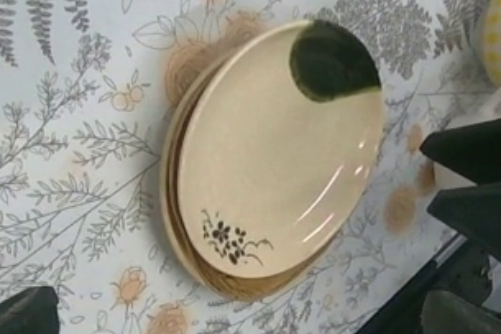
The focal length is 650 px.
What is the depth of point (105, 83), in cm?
31.9
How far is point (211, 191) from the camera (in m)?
0.35
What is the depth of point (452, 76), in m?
0.51
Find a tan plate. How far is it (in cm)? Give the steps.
Location: (281, 137)
Endpoints: (218, 269), (340, 26)
Apparent size = √((340 - 218)² + (269 - 26)²) = 272 px
Actual size ≈ 14.9 cm
Distance = focal length × actual size / apparent size = 650 × 14.9 / 272 = 35.6 cm
